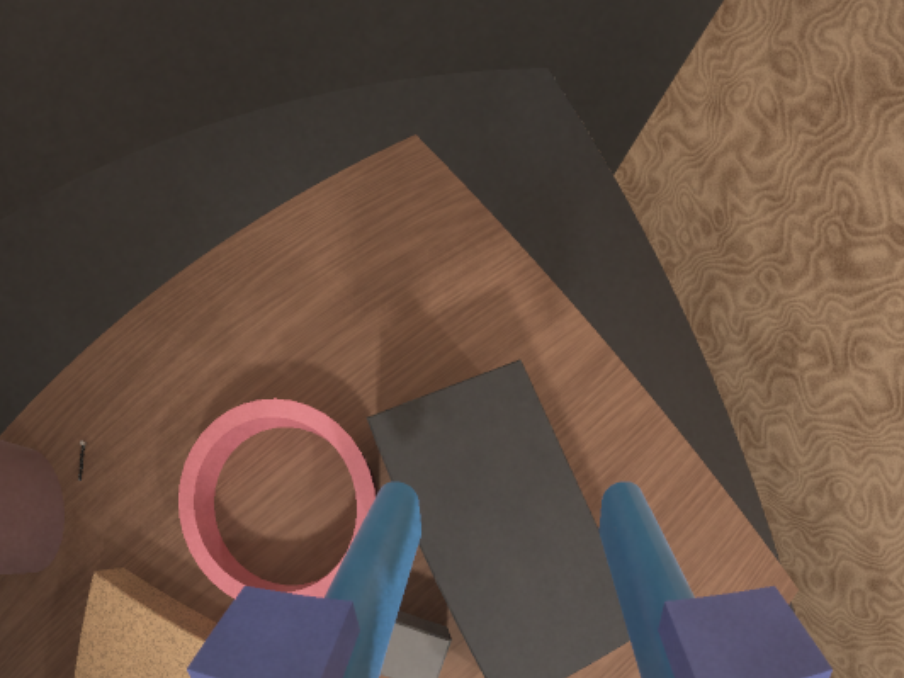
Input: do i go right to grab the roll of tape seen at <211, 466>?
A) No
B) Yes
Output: A
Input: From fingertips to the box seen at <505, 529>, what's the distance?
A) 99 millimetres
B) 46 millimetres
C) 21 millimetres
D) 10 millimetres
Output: B
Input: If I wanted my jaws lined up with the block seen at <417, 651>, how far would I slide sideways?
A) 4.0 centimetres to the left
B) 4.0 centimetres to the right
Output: A
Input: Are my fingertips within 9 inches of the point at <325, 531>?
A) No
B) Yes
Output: B
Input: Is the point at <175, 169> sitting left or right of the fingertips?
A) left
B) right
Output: A
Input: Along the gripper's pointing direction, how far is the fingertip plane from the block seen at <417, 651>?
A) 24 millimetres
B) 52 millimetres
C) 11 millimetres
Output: A
